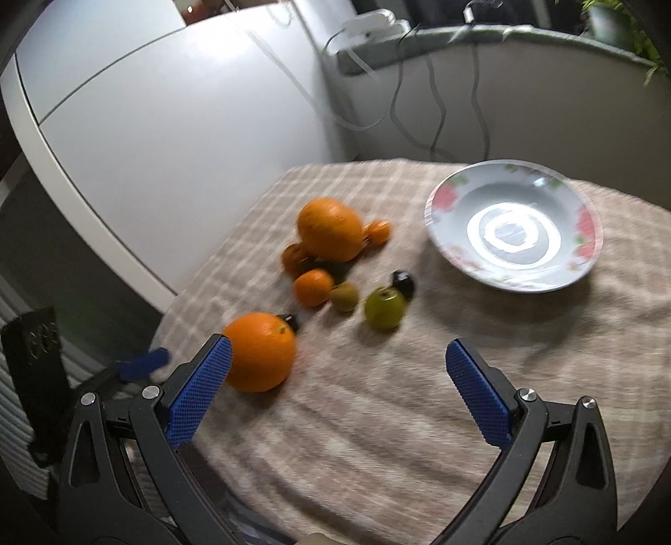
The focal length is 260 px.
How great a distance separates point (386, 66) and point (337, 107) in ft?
0.655

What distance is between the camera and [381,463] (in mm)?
136

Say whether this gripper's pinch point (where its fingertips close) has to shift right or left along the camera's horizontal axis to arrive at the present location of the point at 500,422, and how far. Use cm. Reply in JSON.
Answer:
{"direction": "right", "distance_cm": 5.0}

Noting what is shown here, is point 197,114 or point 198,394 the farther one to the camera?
point 197,114

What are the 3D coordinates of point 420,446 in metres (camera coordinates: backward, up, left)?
(-0.134, -0.121, -0.056)

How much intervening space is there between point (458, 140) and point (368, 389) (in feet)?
1.936

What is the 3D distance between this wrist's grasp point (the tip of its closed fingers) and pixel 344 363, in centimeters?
8.3

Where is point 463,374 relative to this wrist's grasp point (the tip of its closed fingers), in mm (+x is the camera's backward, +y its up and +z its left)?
(40, -8, -50)

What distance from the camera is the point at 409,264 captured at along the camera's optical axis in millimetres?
246

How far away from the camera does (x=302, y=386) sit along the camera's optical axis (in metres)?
0.198

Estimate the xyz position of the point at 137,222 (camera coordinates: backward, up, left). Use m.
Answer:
(-0.317, 0.066, 0.316)

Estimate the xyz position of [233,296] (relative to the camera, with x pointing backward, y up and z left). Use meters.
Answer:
(-0.309, -0.040, 0.132)

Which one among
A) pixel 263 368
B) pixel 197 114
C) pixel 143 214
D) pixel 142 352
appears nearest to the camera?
pixel 263 368

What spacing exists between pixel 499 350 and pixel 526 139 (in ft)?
1.763

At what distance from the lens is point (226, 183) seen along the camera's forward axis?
43.7cm

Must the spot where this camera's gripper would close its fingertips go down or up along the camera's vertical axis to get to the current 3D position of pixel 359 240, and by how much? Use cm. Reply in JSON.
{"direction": "up", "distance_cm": 6.0}

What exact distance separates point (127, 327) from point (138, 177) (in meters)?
0.306

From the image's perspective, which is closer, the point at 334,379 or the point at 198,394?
the point at 198,394

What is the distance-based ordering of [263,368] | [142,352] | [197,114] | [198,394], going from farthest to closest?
[142,352] → [197,114] → [263,368] → [198,394]

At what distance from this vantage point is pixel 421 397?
0.159m

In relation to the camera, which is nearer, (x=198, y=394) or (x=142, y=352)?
(x=198, y=394)

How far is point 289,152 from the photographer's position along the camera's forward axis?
21.24 inches

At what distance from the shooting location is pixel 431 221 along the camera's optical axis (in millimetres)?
223

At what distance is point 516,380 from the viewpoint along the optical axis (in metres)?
0.135

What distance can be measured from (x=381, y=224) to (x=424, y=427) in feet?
0.650

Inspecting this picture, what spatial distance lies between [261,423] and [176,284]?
1.043 ft

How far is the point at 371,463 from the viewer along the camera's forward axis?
13.9 cm
